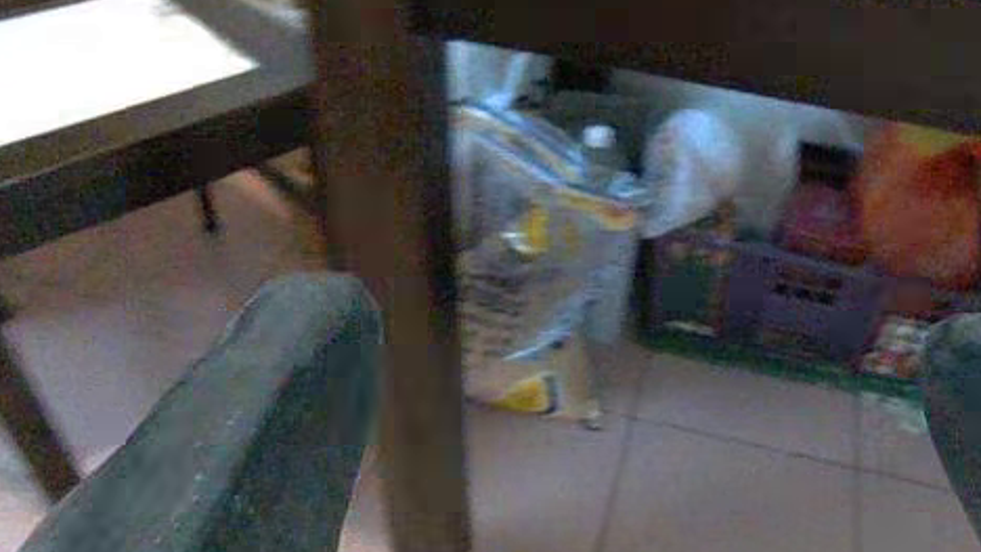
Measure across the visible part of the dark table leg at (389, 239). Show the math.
True size ≈ 7.8 cm
Endpoints: (333, 244), (450, 234)
Size in pixels = √((450 - 333)² + (244 - 234)²) = 117 px
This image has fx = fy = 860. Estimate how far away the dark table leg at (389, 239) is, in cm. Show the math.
Depth = focal length · true size / size in pixels = 860 · 7.8 / 117 = 57.3 cm
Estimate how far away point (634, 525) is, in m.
0.96
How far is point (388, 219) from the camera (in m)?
0.55
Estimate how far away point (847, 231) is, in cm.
103.4
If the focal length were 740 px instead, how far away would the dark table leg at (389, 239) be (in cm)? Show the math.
Depth = focal length · true size / size in pixels = 740 · 7.8 / 117 = 49.3 cm
